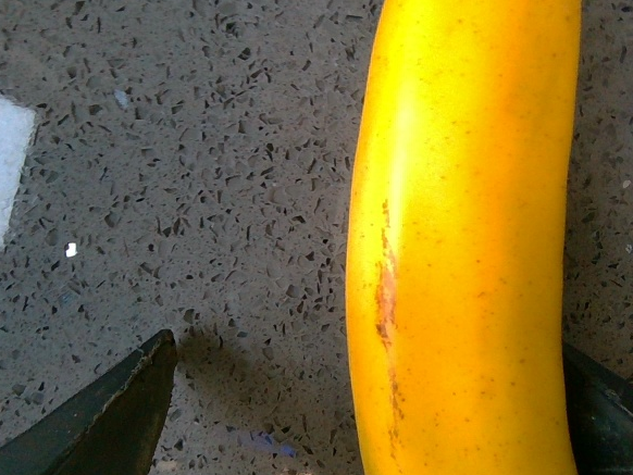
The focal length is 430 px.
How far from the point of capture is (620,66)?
0.352ft

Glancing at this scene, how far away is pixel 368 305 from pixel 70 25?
0.096m

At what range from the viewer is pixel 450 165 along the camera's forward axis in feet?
0.236

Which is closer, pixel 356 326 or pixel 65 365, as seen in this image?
pixel 356 326

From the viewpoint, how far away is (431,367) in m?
0.071

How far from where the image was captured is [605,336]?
0.105 meters

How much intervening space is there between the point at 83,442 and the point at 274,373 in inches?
1.79

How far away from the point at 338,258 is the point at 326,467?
50 mm

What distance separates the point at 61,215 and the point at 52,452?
0.191 ft

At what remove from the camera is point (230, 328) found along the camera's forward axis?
102 millimetres

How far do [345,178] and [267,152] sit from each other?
20 millimetres

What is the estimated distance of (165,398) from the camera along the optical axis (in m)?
0.092

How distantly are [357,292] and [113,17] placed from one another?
8.7cm

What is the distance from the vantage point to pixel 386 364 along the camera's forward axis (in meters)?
0.074

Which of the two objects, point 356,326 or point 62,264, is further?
point 62,264

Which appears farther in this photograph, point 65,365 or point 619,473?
point 65,365

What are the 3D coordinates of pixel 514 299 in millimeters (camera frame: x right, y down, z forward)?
(32, 10, 70)

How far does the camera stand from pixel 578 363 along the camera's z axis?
85 millimetres

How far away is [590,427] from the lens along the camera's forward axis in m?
0.080

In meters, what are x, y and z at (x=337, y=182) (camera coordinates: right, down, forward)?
(0.005, -0.013, 0.105)

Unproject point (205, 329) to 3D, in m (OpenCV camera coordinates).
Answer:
(-0.026, 0.022, 0.102)
